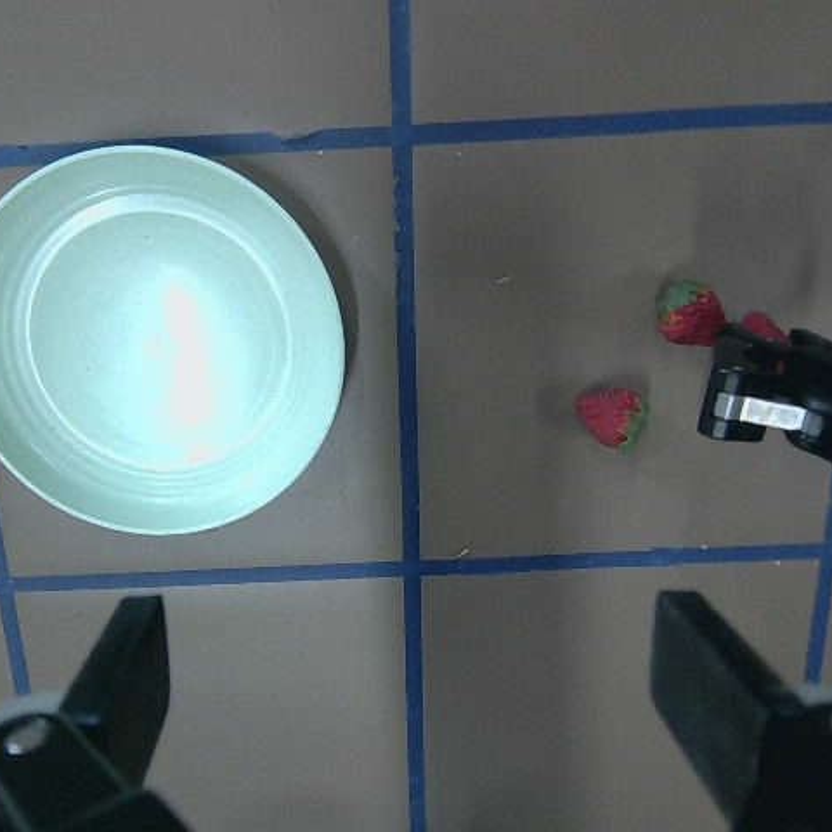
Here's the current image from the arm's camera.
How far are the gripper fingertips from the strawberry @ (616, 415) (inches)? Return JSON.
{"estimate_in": 11.2}
